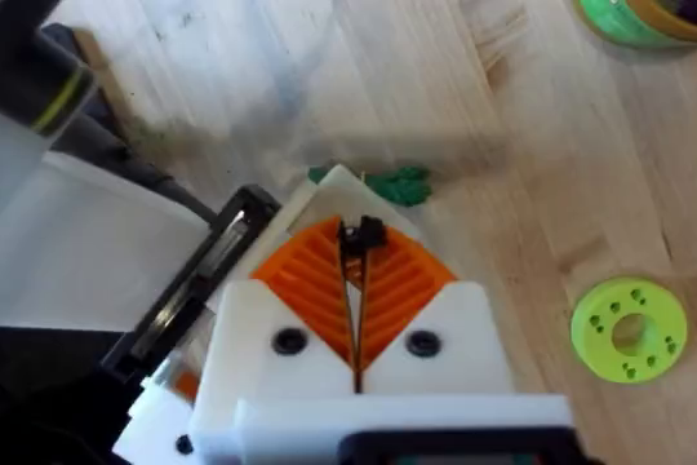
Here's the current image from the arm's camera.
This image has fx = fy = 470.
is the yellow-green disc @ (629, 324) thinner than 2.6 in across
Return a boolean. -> False
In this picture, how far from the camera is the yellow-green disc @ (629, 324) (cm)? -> 40.1 cm
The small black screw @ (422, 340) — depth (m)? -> 0.111 m
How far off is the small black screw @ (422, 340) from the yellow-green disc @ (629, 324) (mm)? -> 370 mm
